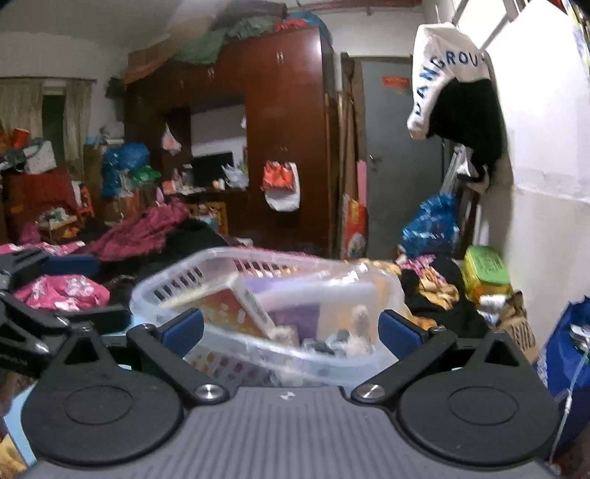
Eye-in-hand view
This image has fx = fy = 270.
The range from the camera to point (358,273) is 264 millimetres.
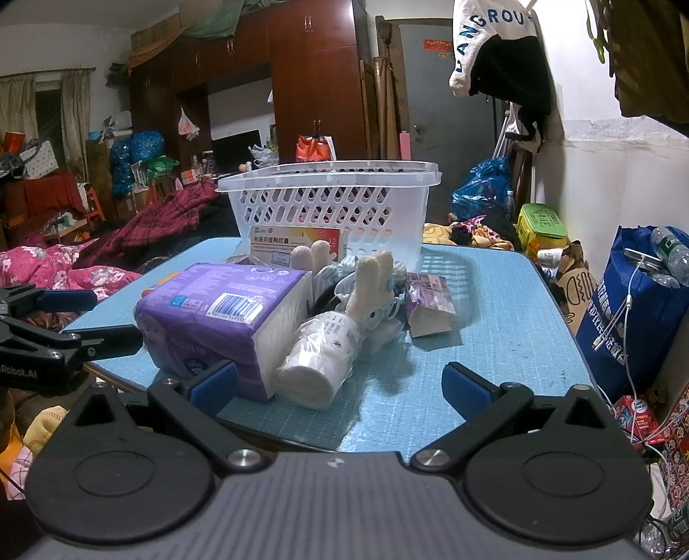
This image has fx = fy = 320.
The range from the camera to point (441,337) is 275 millimetres.
